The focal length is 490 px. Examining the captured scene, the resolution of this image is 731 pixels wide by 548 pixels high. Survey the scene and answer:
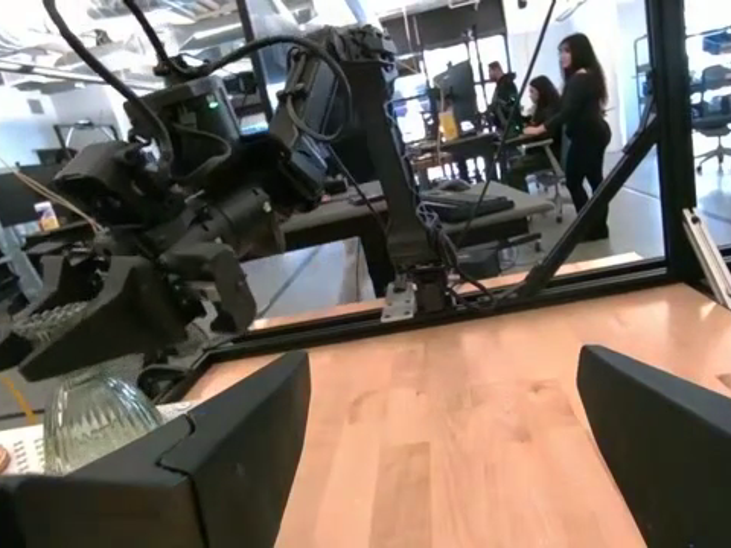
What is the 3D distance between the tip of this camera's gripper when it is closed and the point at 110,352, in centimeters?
23.7

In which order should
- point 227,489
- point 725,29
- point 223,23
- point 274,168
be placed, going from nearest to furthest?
point 227,489 < point 274,168 < point 725,29 < point 223,23

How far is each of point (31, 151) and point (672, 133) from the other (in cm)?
576.7

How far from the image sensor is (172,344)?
295mm

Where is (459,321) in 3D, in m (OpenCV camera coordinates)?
(0.140, 0.072, 0.727)

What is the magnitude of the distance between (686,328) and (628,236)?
3243mm

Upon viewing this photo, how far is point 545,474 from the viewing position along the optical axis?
38.9cm

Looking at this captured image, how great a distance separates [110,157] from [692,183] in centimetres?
69.1

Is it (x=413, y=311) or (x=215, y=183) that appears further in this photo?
(x=413, y=311)

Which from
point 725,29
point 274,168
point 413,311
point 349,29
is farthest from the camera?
point 725,29

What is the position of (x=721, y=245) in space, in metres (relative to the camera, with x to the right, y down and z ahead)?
(0.552, -0.044, 0.726)

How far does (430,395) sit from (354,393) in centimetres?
9.8

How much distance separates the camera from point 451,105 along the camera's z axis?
146.84 inches

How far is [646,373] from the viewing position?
0.278 ft

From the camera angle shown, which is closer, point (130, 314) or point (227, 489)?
point (227, 489)

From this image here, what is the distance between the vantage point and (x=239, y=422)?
7.2 centimetres

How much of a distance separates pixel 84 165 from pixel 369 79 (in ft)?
1.210

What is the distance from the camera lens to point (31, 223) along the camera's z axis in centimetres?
403.0

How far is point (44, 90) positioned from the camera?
5021 millimetres

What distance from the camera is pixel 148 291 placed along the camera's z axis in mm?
281

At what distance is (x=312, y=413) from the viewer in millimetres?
575

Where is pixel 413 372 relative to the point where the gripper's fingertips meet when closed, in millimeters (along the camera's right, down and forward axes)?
(44, 103, 504)

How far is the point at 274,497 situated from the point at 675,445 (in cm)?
6.5

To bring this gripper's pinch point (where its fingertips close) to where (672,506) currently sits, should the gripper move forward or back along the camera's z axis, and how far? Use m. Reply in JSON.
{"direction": "back", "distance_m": 0.036}

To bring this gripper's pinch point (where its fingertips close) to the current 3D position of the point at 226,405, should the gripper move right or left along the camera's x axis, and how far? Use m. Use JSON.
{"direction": "left", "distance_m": 0.039}

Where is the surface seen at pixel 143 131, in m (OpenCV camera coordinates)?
(-0.151, -0.097, 0.345)

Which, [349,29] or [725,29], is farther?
[725,29]
